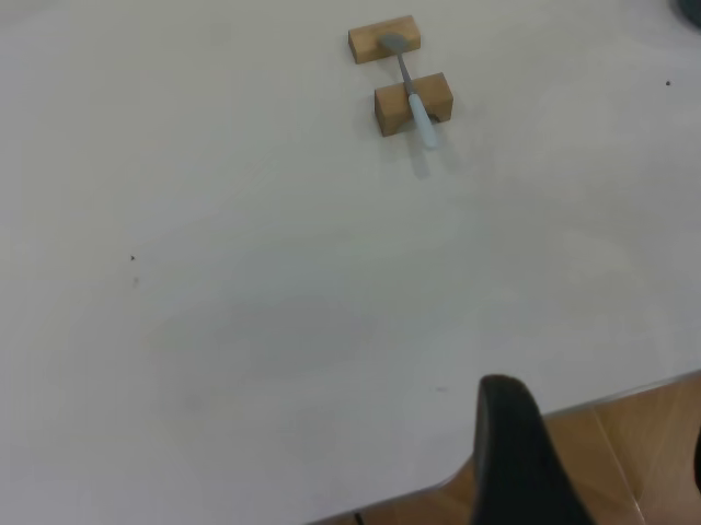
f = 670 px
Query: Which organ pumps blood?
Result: The heart
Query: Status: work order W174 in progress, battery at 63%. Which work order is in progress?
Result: W174
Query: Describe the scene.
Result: Two wooden blocks sit on a mostly empty white table, with a utensil with a pale blue handle lying across them. A dark gripper finger reaches in from the bottom edge. Brown flooring shows beyond the table's edge.
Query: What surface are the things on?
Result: They are on a smooth white tabletop.
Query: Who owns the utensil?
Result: I can't tell from the photo who owns it.
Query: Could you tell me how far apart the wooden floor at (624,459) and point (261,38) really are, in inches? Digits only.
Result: 34.7
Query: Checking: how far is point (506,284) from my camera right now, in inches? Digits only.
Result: 20.2
